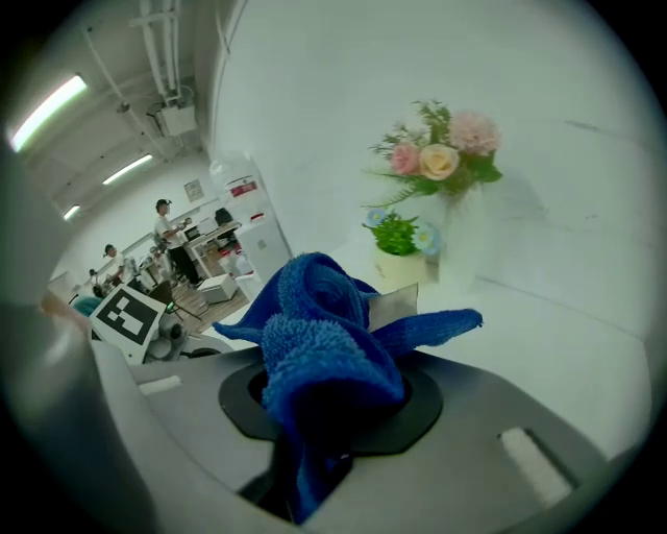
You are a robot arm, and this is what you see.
**Question:** How far is it from point column 227, row 135 over to point column 316, row 159 in inches? Number only.
**Answer:** 56.4

**Question:** Estimate how far from the lens point column 454, row 347 is. [inches] Number only.
**Answer:** 7.0

**Question:** Work out how far point column 456, row 264 is from the camera's viewpoint. [inches] Number only.
**Answer:** 8.8

**Question:** What's the range from the camera to point column 385, row 238 in inches? Number only.
**Answer:** 11.4

**Question:** Determine whether point column 316, row 159 is positioned farther from the camera than point column 430, row 166. True or false?
**Answer:** True

**Question:** What's the distance to point column 265, row 200 from the camera position in inches? Number only.
**Answer:** 38.7

